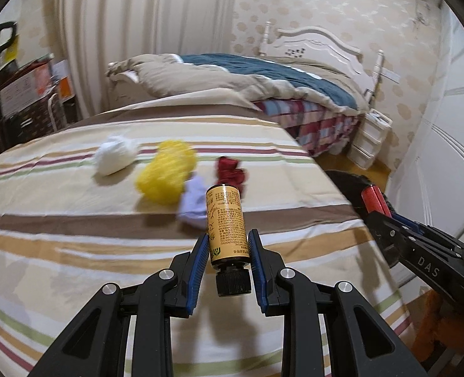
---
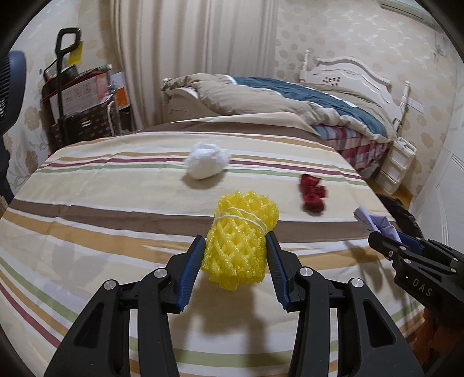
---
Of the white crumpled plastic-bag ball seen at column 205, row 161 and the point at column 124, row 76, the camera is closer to the white crumpled plastic-bag ball seen at column 205, row 161.
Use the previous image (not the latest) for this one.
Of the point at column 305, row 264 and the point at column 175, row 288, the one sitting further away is the point at column 305, row 264.
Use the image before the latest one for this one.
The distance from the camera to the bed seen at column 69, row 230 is 143 mm.
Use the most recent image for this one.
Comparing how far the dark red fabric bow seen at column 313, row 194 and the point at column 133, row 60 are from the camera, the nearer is the dark red fabric bow seen at column 313, row 194.
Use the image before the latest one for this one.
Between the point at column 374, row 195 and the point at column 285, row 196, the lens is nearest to the point at column 374, row 195.
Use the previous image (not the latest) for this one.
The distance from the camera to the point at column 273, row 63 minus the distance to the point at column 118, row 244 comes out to 1427 mm.
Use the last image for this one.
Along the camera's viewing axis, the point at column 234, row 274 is 91 mm out.
